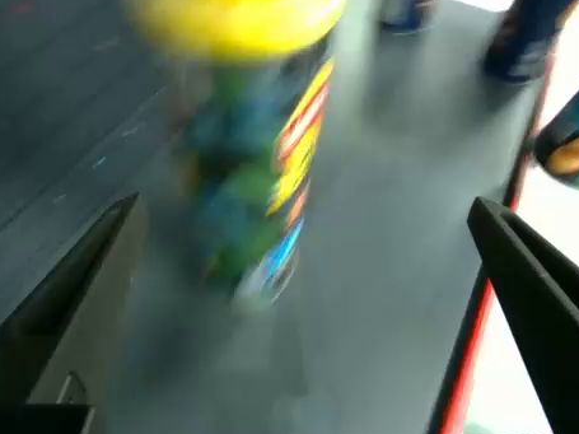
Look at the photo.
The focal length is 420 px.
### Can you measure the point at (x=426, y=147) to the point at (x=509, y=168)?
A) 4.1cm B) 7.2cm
B

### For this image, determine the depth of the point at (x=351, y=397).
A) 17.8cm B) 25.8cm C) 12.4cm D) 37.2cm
B

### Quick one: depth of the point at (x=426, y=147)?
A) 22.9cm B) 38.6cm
B

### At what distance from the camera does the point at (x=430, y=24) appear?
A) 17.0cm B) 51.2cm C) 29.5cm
B

